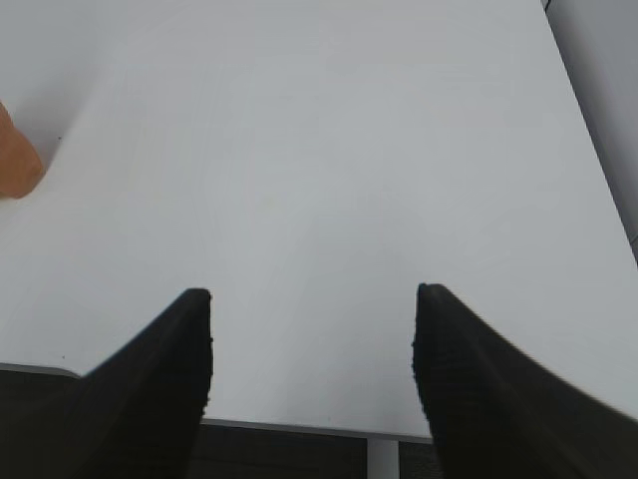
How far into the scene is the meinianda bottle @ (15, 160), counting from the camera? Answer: About 0.41 meters
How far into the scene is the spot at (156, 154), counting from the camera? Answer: About 0.46 meters
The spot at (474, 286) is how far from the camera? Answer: About 0.40 meters
